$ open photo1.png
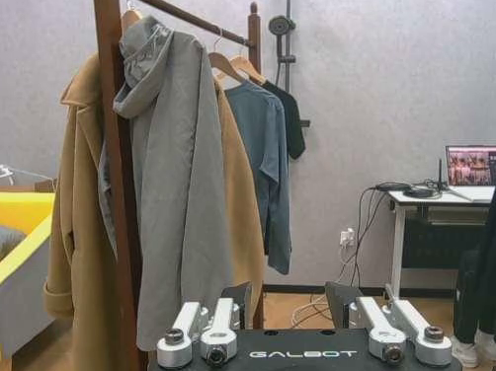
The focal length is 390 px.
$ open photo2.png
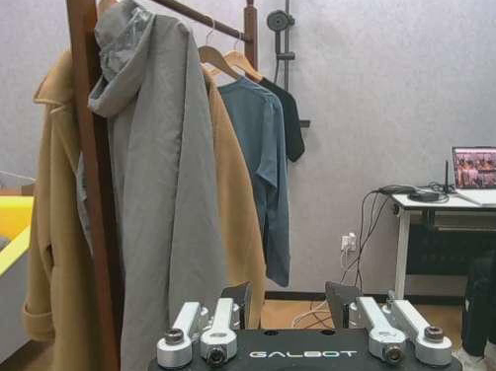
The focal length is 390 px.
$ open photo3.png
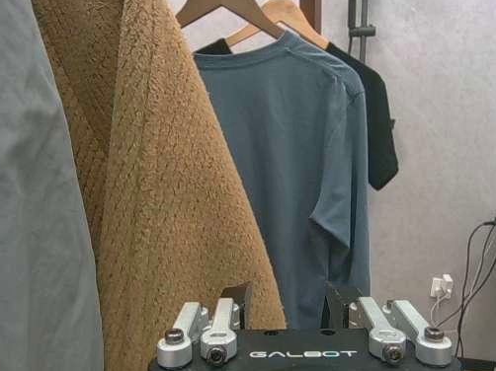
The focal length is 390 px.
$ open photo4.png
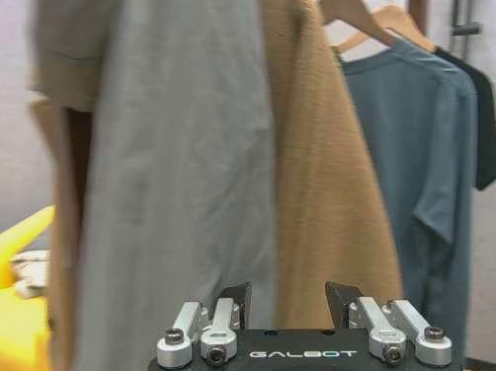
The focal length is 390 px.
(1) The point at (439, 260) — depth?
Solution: Around 66 cm.
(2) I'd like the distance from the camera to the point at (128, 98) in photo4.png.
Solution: Around 21 cm.
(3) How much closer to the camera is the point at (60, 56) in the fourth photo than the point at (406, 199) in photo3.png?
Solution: 140 cm.
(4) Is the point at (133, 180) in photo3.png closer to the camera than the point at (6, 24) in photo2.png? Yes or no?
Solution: Yes.
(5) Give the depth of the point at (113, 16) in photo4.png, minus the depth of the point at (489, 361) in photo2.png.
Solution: -143 cm.
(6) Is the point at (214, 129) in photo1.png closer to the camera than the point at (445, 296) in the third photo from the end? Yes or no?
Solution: Yes.
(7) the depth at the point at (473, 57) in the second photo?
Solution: Around 213 cm.
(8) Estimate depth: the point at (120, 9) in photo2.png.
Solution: Around 72 cm.
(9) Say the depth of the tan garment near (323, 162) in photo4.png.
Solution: Around 28 cm.
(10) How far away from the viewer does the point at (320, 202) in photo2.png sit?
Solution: Around 236 cm.
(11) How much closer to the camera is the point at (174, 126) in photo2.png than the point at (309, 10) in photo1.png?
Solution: 164 cm.
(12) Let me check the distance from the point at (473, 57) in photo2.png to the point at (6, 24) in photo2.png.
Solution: Around 271 cm.
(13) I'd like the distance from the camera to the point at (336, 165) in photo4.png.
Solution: Around 28 cm.
